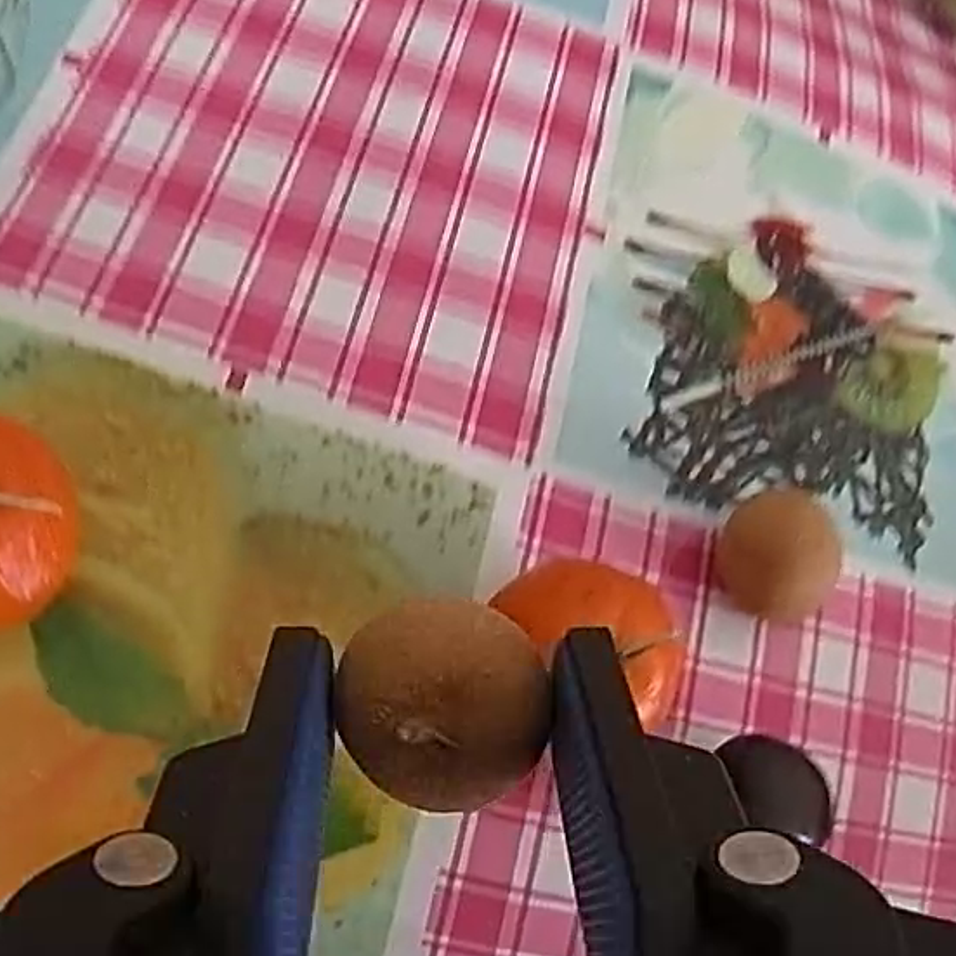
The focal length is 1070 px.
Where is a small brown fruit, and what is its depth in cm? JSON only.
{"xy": [778, 554], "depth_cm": 19.8}
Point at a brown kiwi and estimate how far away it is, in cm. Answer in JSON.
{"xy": [439, 694], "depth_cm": 11.4}
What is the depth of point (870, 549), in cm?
22.7
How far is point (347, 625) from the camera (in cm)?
19.3
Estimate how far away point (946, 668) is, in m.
0.22
